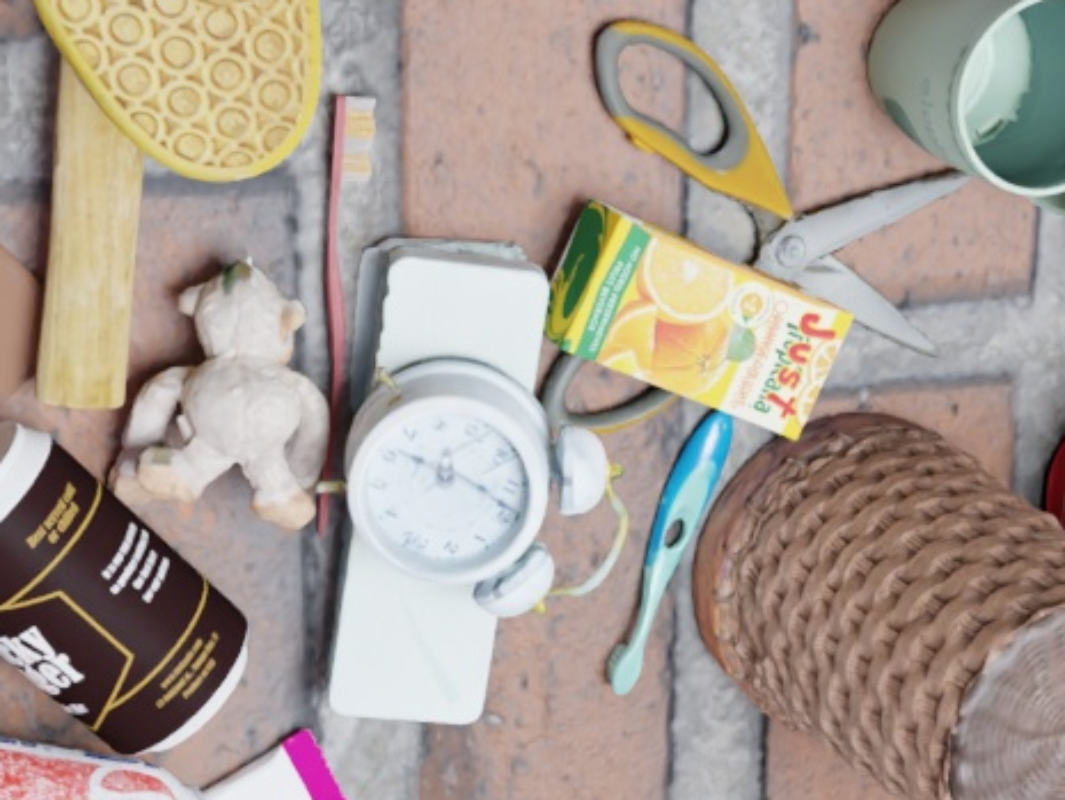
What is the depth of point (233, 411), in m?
0.777
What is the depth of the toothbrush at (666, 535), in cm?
93.1
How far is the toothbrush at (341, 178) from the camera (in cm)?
84.6
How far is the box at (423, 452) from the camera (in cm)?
85.9
